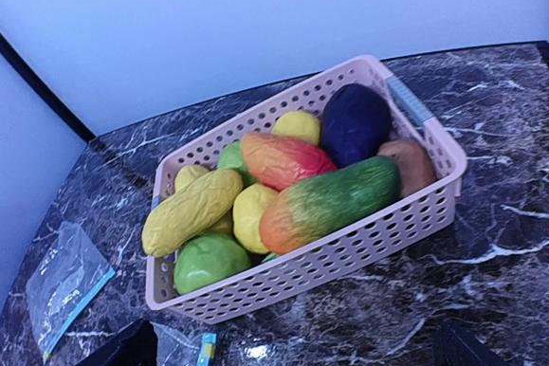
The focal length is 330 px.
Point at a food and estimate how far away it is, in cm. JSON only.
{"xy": [323, 204], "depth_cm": 23.0}
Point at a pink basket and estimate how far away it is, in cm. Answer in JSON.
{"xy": [415, 216], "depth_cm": 24.4}
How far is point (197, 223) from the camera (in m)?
0.290
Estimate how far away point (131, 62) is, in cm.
62.0
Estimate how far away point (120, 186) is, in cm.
58.4
